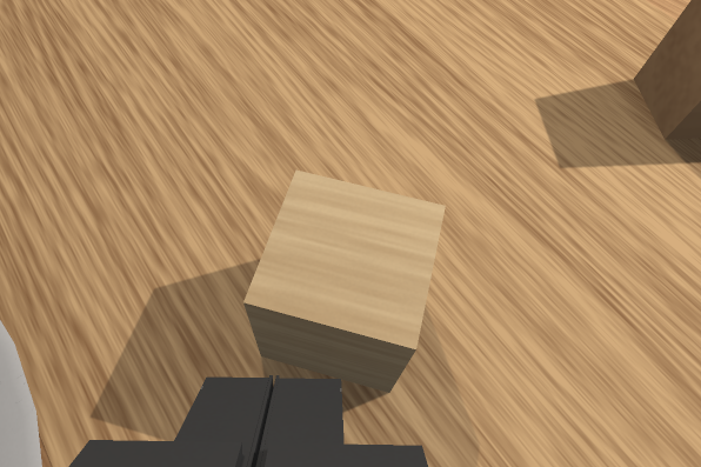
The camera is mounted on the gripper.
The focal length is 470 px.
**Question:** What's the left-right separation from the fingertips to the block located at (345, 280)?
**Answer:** right 0.014 m

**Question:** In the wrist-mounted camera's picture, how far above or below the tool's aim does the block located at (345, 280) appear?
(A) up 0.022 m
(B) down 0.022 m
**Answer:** A

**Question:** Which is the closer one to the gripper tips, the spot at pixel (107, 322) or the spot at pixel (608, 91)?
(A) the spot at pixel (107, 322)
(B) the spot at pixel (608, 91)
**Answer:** A

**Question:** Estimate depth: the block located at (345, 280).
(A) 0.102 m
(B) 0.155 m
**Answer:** A

